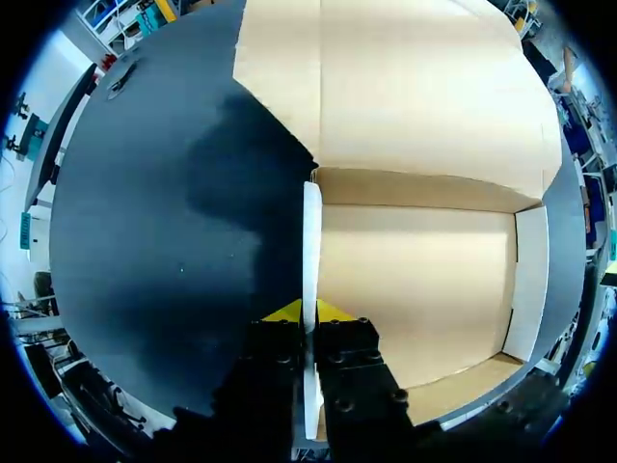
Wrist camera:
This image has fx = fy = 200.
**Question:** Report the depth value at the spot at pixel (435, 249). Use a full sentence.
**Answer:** The spot at pixel (435, 249) is at a depth of 12.8 cm.

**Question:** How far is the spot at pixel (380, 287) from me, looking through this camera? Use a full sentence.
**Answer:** Along the camera's viewing axis, the spot at pixel (380, 287) is 12.9 cm out.

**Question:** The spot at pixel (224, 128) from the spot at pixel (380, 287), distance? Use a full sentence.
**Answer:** The straight-line distance between the spot at pixel (224, 128) and the spot at pixel (380, 287) is 16.3 cm.

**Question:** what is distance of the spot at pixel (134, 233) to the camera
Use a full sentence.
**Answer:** The spot at pixel (134, 233) is at a depth of 12.7 cm.

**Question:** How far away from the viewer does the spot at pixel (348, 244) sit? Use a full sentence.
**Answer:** The camera sees the spot at pixel (348, 244) at a depth of 12.9 cm.

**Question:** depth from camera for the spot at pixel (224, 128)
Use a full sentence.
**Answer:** The photo places the spot at pixel (224, 128) at a depth of 13.4 cm.

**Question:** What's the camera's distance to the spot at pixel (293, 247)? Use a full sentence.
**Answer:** From where the picture was taken, the spot at pixel (293, 247) is about 12.2 cm away.

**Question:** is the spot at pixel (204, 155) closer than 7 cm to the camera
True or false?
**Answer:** false

